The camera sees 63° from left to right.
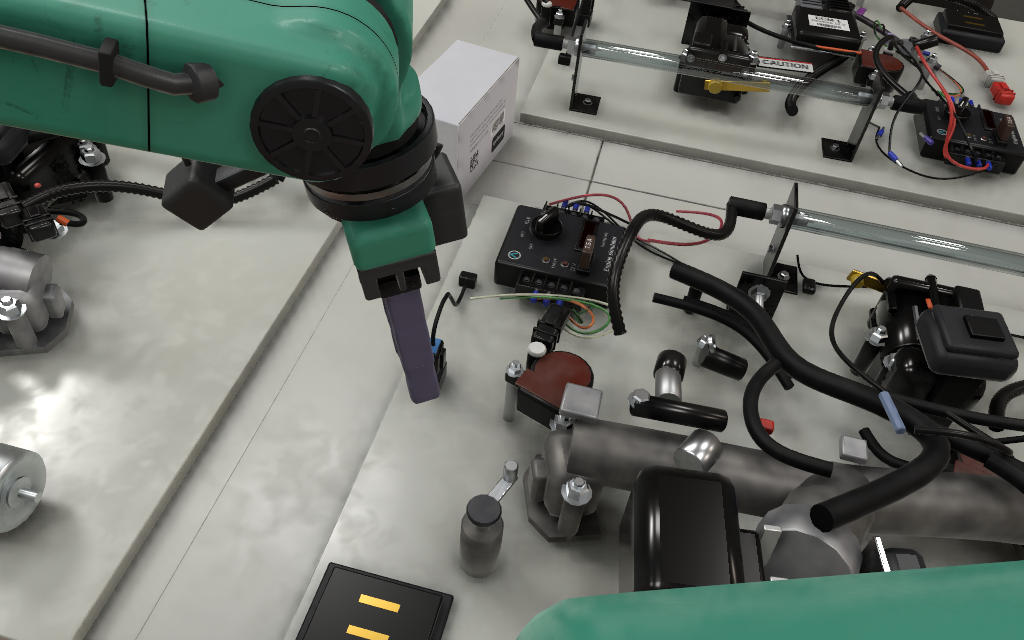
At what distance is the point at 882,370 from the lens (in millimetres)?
777

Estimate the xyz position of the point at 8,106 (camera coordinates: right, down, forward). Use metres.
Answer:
(-0.161, -0.068, 0.266)

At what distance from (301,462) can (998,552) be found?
59.5 cm

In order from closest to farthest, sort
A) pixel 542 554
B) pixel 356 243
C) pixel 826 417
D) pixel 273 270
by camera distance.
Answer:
pixel 356 243 → pixel 542 554 → pixel 826 417 → pixel 273 270

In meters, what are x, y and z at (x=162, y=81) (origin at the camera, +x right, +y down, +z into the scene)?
(-0.107, -0.073, 0.255)

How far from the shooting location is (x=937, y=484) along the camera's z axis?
2.060ft

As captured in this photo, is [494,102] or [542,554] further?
[494,102]

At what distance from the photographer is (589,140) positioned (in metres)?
1.103

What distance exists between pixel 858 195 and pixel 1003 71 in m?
0.469

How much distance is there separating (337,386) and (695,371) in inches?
13.58

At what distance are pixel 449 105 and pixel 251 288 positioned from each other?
0.978 feet

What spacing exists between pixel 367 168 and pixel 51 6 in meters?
0.138

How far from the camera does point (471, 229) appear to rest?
0.932 meters

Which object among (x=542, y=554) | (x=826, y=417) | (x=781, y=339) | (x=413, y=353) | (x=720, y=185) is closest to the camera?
(x=413, y=353)

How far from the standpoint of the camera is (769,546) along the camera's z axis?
551mm

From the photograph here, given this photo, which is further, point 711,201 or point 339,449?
point 711,201

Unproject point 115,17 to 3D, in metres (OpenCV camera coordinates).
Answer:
(-0.119, -0.091, 0.249)

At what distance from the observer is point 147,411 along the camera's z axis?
725 millimetres

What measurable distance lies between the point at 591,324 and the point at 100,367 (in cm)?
45.2

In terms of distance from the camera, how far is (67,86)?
262 mm

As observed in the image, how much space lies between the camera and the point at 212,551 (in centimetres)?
65.5

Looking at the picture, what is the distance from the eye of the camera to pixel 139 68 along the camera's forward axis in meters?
0.252

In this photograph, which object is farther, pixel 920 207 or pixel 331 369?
pixel 920 207
